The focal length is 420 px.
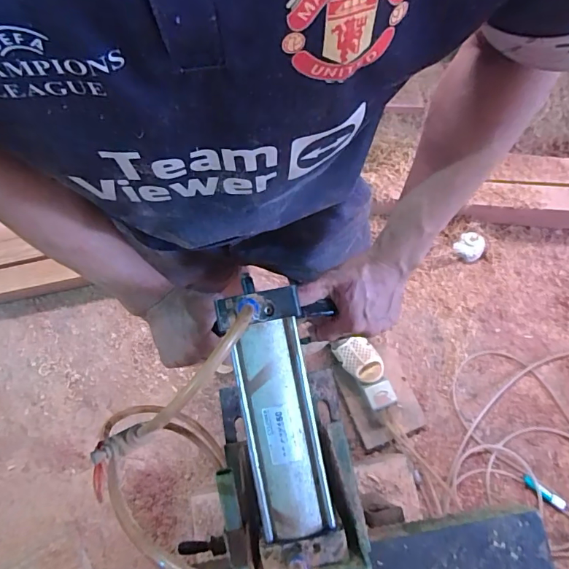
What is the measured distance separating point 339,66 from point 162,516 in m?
1.205

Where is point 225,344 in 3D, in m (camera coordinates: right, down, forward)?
(-0.045, 0.045, 0.318)

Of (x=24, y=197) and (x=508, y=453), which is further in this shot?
(x=508, y=453)

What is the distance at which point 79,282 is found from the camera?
51.12 inches

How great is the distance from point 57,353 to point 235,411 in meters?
0.955

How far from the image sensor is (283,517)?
36.9 cm

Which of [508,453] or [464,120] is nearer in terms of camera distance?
[464,120]

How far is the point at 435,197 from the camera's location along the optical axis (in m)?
0.427

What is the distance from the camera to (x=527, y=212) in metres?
1.311

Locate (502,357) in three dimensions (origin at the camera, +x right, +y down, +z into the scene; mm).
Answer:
(621, 211, 1243)

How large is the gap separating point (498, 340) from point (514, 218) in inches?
15.32

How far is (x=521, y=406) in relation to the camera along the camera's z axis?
119.9cm

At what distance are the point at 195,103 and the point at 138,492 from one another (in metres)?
1.180

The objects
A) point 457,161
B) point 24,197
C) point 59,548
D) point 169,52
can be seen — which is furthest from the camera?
point 59,548

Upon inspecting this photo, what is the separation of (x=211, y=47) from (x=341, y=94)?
0.082 meters

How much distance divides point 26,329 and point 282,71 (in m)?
1.321

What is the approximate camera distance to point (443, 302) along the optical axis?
1.298 m

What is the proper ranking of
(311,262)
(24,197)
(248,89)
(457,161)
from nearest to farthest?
(248,89) < (24,197) < (457,161) < (311,262)

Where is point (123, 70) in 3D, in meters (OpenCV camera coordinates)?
(-0.080, -0.107, 0.210)

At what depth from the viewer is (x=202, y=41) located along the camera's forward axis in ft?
0.647

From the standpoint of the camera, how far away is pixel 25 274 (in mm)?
1216

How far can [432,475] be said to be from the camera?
43.38 inches

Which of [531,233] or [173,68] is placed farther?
[531,233]
